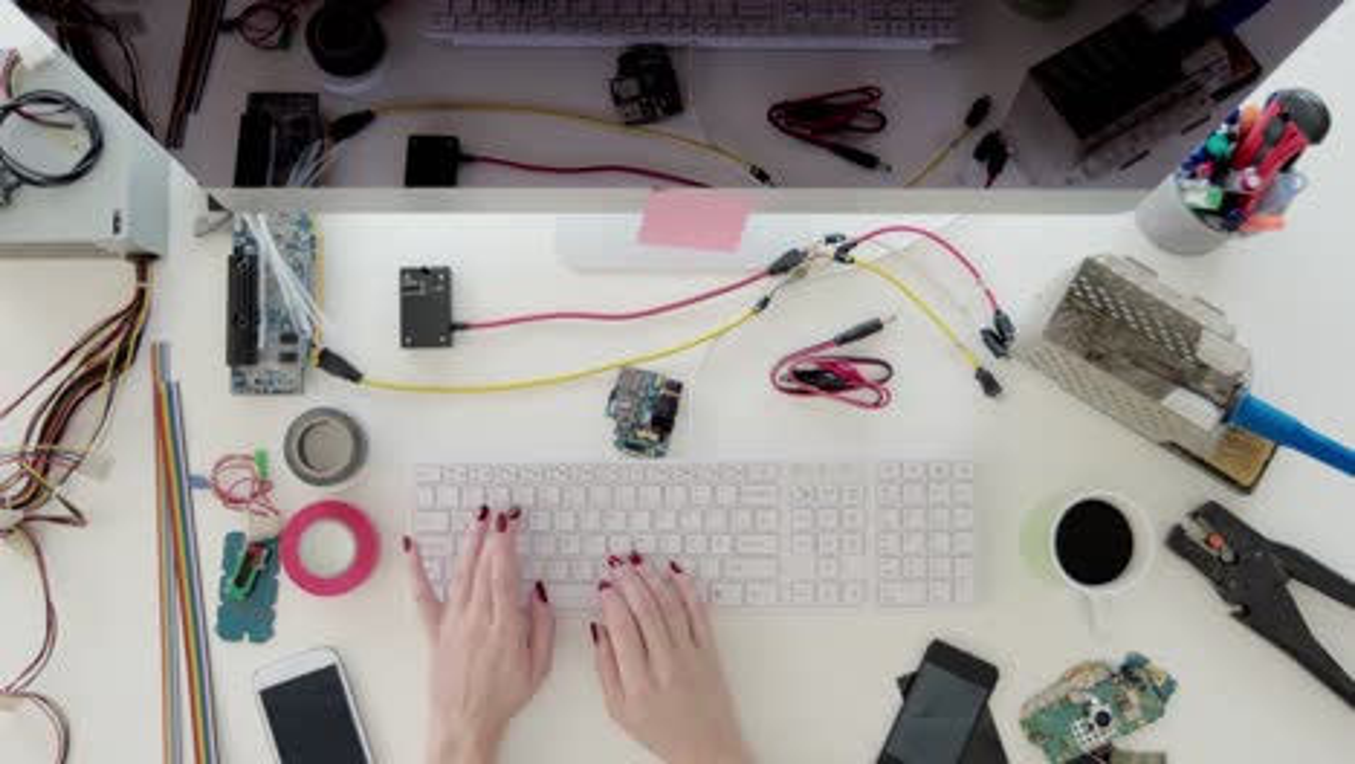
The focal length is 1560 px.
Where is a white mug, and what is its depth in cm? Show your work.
Position in the image: (1127, 571)
Opposite edges: (1095, 635), (1116, 496)
Size in pixels = √((1116 − 1095)² + (635 − 496)²) = 141 px
True size ≈ 10.5 cm
Distance = focal length × true size / size in pixels = 1560 × 10.5 / 141 = 116.2 cm
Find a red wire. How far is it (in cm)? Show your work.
Position in the image: (615, 313)
Opposite edges: (461, 328), (765, 276)
Size in pixels = √((765 − 461)² + (328 − 276)²) = 308 px
True size ≈ 24.0 cm
Distance = focal length × true size / size in pixels = 1560 × 24.0 / 308 = 121.6 cm
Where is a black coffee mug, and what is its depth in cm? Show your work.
Position in the image: (1101, 548)
Opposite edges: (1098, 493), (1101, 632)
Size in pixels = √((1101 − 1098)² + (632 − 493)²) = 139 px
True size ≈ 10.3 cm
Distance = focal length × true size / size in pixels = 1560 × 10.3 / 139 = 115.6 cm
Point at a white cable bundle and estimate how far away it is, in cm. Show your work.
Position in the image: (285, 279)
Opposite edges: (250, 215), (317, 334)
Size in pixels = √((317 − 250)² + (334 − 215)²) = 137 px
True size ≈ 10.5 cm
Distance = focal length × true size / size in pixels = 1560 × 10.5 / 137 = 119.6 cm
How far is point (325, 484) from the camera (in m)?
1.184
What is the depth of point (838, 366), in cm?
119.3
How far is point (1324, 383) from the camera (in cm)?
118.5
